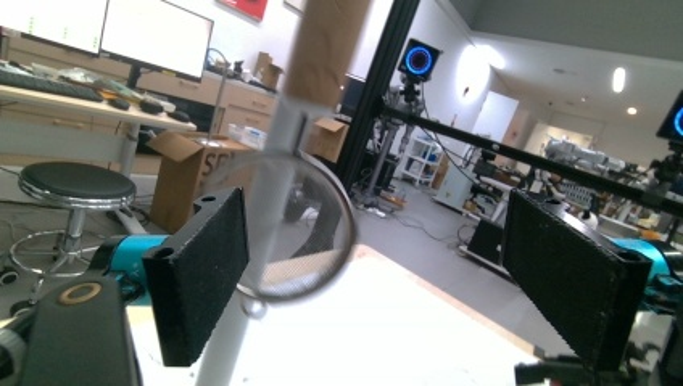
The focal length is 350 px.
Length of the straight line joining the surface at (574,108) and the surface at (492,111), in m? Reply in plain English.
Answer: Measured point to point, the surface at (574,108) and the surface at (492,111) are 1.150 meters apart.
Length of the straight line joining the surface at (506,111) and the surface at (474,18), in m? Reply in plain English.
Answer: Measured point to point, the surface at (506,111) and the surface at (474,18) are 1.724 meters apart.
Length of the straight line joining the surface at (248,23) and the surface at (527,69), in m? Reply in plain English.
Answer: Measured point to point, the surface at (248,23) and the surface at (527,69) are 4.370 meters apart.
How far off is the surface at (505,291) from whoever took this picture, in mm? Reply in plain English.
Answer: From where the picture was taken, the surface at (505,291) is about 2773 millimeters away.
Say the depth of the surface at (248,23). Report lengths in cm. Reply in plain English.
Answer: The distance from the camera to the surface at (248,23) is 313.8 centimeters.
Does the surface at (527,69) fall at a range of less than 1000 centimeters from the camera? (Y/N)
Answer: Y
